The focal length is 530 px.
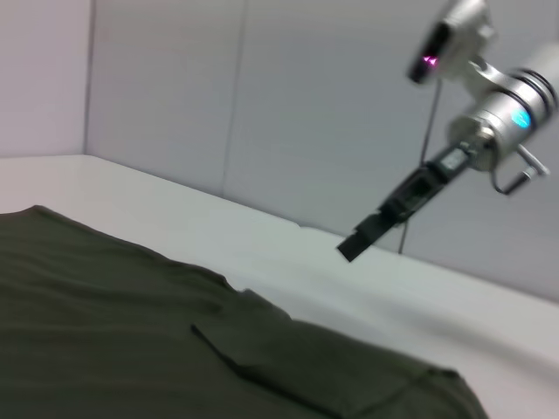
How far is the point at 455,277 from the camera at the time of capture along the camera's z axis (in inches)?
32.24

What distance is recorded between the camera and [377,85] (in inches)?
33.79

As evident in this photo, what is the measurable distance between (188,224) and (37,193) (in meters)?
0.252

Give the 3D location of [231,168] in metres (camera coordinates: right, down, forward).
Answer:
(-0.080, -0.086, 1.018)

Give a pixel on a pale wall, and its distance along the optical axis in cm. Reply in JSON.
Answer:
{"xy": [262, 104], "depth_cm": 96.4}

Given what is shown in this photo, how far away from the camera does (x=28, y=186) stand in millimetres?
894

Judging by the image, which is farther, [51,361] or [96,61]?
[96,61]

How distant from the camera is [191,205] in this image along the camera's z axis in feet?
3.128

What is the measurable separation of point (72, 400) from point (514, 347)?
0.474m

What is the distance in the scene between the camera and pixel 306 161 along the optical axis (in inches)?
37.00

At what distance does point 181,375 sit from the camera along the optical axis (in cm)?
44.0

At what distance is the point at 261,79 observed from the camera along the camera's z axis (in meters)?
0.958

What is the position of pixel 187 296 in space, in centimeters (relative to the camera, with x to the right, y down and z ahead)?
(-9.4, 9.1, 58.2)

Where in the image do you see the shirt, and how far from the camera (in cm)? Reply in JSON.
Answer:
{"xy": [105, 305], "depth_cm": 53.3}

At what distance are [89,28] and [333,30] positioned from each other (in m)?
0.541

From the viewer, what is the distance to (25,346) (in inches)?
17.51

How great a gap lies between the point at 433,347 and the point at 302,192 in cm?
43.7

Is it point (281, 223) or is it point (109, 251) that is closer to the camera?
point (109, 251)

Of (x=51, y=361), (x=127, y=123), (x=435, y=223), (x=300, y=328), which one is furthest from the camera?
(x=127, y=123)
